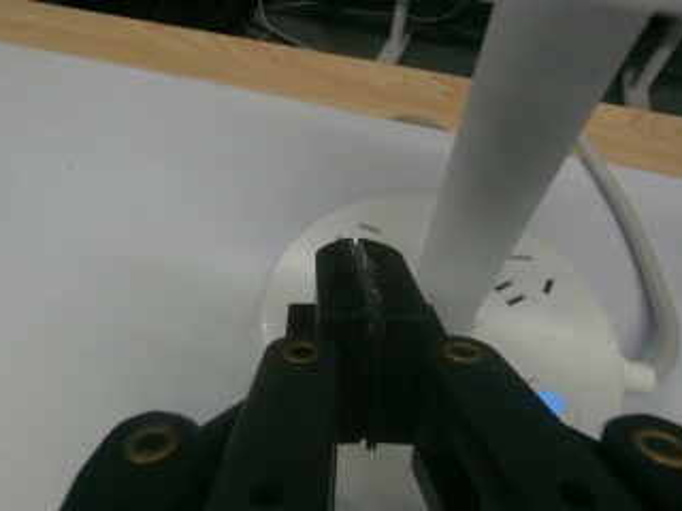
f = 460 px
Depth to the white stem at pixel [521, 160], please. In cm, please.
The picture puts the white stem at pixel [521, 160] at a depth of 9.4 cm.
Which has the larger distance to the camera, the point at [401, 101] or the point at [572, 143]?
Comparing the point at [401, 101] with the point at [572, 143], the object at greater depth is the point at [401, 101].
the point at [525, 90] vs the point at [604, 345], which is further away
Seen from the camera, of the point at [525, 90] and the point at [604, 345] the further one is the point at [604, 345].
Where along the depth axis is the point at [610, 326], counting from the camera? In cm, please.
The depth of the point at [610, 326] is 15.8 cm.
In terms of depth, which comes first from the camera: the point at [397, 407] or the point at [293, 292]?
In this photo, of the point at [397, 407] and the point at [293, 292], the one closer to the camera is the point at [397, 407].
